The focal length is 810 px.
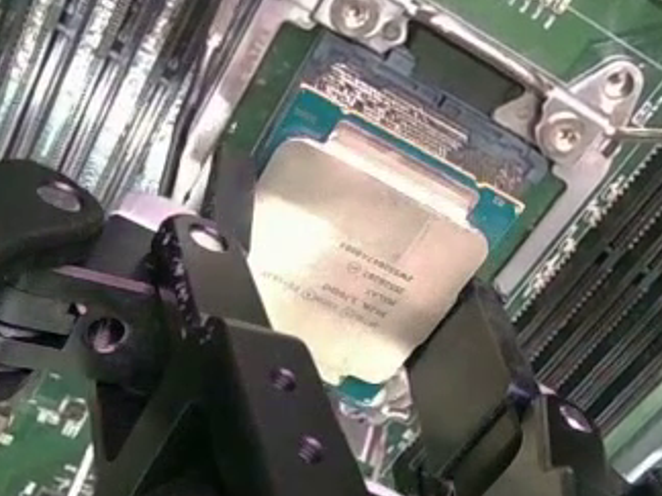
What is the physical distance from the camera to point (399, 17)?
150mm

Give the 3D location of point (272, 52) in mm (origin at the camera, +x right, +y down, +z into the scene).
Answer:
(-11, -37, 154)

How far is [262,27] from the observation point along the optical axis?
152 millimetres

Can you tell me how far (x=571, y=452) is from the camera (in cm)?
11.1

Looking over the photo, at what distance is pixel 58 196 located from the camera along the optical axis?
104 millimetres

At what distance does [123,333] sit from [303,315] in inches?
2.00

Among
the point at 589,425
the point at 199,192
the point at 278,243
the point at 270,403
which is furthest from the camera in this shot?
the point at 199,192

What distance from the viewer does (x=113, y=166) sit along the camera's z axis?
0.536ft

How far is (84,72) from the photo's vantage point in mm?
154

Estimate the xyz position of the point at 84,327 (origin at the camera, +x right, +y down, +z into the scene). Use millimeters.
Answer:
(-32, 10, 103)

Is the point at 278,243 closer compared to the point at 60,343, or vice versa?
the point at 60,343

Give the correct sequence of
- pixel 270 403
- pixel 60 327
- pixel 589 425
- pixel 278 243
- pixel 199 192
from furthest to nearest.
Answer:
pixel 199 192 → pixel 278 243 → pixel 589 425 → pixel 60 327 → pixel 270 403

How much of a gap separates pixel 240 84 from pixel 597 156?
0.237 feet

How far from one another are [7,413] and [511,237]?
0.13m

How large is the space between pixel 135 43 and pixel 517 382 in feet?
0.30

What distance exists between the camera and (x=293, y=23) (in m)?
0.15

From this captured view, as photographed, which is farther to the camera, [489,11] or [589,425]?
[489,11]

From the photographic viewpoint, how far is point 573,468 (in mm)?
107

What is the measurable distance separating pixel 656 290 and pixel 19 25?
0.14 m

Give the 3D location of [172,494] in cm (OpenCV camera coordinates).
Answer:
(-1.5, 2.3, 7.4)

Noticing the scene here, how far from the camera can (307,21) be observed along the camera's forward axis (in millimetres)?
151
